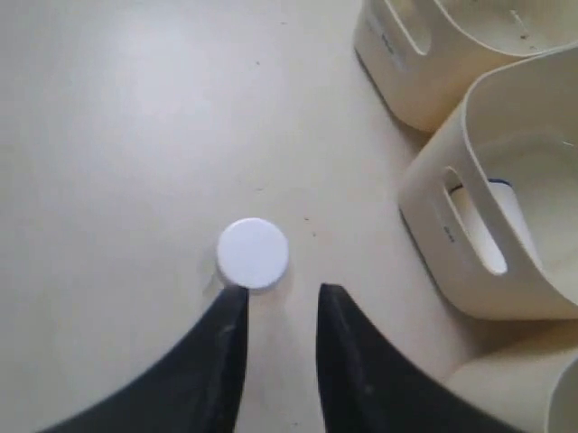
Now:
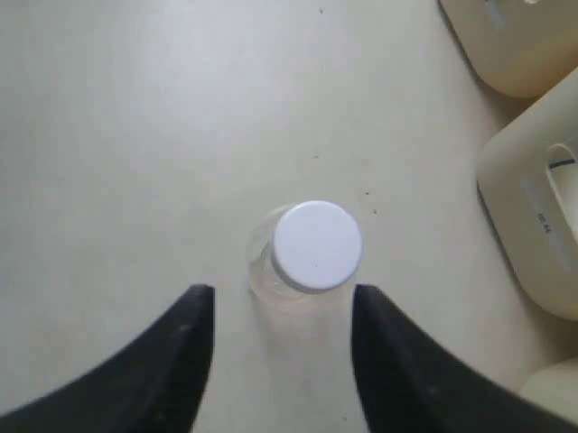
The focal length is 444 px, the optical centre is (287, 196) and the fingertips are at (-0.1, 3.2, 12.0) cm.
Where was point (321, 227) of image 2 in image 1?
[255, 239]
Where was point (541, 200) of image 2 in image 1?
[445, 216]
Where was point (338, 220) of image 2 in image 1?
[268, 233]
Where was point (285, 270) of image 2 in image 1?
[227, 276]
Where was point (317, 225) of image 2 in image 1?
[252, 238]
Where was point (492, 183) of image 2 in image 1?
[409, 205]
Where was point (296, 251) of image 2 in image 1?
[235, 260]
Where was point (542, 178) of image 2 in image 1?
[442, 197]
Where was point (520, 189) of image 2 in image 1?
[429, 208]
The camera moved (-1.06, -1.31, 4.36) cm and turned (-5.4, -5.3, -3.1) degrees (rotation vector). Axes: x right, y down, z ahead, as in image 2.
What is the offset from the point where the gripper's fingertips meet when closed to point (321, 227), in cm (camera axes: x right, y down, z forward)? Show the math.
Same point in image 1: (255, 239)
Lens distortion: small
Corrected for the turn = (255, 239) rotated by (5.4, 5.3, 3.1) degrees = (295, 196)
Parallax in y = 196 - 227 = -31 px
Pixels from centre = 196 - 196 = 0 px
Depth = (focal length * move down - pixels from centre * move ahead) / parallax = (444 * (-1.31) - 0 * 4.36) / (-31) = (-581.64 - 0) / (-31) = -581.64 / (-31) = 18.8 cm
Right of the camera = (x - centre x) * depth / focal length = (321 - 287) * 18.8 / 444 = 1.4 cm
Down from the camera = (y - centre y) * depth / focal length = (227 - 196) * 18.8 / 444 = 1.3 cm
Offset = (right, down, depth) - fingertips = (1.4, 1.3, 18.8) - (-0.1, 3.2, 12.0) = (1.5, -1.9, 6.8) cm
Between the fingers? no
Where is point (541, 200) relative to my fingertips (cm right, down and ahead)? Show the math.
Same point in image 1: (445, 216)
Lens distortion: small
Corrected for the turn = (445, 216) rotated by (5.4, 5.3, 3.1) degrees = (493, 184)
Parallax in x = 493 - 541 = -48 px
Pixels from centre = 493 - 287 = 206 px
Depth = (focal length * move right - pixels from centre * move ahead) / parallax = (444 * (-1.06) - 206 * 4.36) / (-48) = (-470.64 - 898.16) / (-48) = -1368.8 / (-48) = 28.5 cm
Right of the camera: about 16.1 cm
Down from the camera: about 0.3 cm
Offset = (right, down, depth) - fingertips = (16.1, 0.3, 28.5) - (-0.1, 3.2, 12.0) = (16.2, -2.9, 16.5) cm
Between the fingers? no
